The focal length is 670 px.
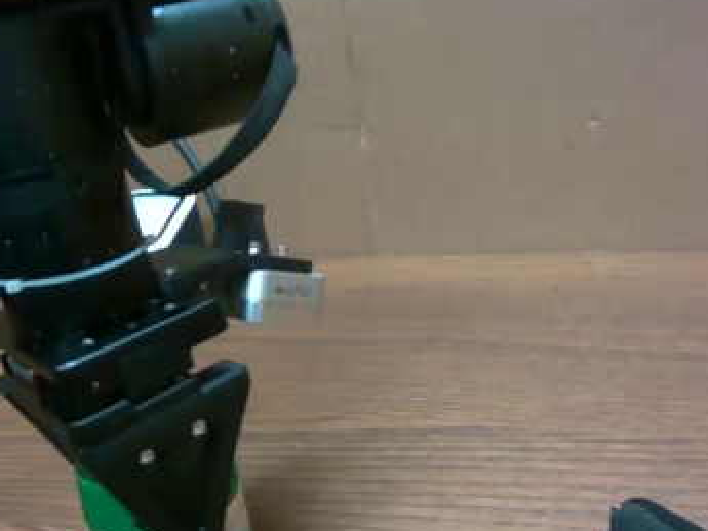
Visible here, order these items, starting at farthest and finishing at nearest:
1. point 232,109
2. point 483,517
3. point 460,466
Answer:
1. point 460,466
2. point 483,517
3. point 232,109

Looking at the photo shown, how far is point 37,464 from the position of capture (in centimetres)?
40.7

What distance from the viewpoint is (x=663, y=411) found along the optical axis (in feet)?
1.309

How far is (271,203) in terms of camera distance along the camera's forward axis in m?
0.664

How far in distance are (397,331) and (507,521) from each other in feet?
0.671

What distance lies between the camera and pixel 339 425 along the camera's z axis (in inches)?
16.38

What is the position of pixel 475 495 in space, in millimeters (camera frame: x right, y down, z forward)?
(62, 120, 350)

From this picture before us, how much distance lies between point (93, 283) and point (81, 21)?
0.086 m

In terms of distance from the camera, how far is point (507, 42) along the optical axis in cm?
55.3

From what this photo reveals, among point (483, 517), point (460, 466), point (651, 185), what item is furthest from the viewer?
point (651, 185)

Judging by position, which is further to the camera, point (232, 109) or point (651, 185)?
point (651, 185)

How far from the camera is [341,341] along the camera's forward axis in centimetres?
51.0

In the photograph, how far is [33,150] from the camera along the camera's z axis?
0.665ft

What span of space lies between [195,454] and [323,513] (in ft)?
0.449

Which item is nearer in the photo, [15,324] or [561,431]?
[15,324]

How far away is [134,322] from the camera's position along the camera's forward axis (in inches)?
8.82

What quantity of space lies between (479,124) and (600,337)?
0.693ft

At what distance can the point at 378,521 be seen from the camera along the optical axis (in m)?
0.339

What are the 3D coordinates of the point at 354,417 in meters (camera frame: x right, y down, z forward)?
(-0.001, 0.096, 0.421)

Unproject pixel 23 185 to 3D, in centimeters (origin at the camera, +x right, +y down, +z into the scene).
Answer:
(-10.6, -2.6, 20.5)

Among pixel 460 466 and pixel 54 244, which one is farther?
pixel 460 466

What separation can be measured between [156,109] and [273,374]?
11.27 inches

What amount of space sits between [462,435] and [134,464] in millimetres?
229
